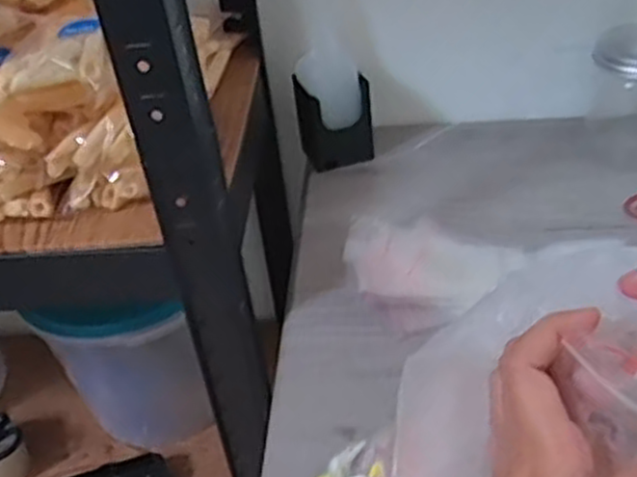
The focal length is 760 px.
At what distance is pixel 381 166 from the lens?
0.727m

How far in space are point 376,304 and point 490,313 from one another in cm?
21.5

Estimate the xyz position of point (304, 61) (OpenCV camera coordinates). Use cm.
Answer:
(-1.3, -16.3, 70.7)

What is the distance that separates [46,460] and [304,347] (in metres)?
0.447

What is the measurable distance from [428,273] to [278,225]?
33.8 centimetres

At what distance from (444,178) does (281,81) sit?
0.215 metres

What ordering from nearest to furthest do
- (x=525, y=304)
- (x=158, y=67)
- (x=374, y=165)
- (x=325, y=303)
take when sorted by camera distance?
(x=525, y=304) < (x=158, y=67) < (x=325, y=303) < (x=374, y=165)

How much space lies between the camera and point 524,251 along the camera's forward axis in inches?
22.57

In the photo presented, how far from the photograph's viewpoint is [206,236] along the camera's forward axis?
0.514 m

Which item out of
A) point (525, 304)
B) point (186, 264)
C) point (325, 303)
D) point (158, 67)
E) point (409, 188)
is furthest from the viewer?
point (409, 188)

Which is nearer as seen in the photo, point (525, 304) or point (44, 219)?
point (525, 304)

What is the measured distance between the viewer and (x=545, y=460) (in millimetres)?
251

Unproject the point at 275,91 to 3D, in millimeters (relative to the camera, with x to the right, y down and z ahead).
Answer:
(-44, -153, 797)

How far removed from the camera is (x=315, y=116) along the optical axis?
0.705m

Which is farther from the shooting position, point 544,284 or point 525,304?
point 544,284

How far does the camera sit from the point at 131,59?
0.420 metres

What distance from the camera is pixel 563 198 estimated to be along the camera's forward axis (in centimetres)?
64.2

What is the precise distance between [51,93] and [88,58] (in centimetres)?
4.1

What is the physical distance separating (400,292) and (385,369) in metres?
0.054

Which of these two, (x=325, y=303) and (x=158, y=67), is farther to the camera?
(x=325, y=303)

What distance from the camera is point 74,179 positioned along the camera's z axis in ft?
1.760

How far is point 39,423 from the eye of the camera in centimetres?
88.5

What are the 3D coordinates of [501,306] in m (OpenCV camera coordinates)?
(0.082, 0.030, 0.335)
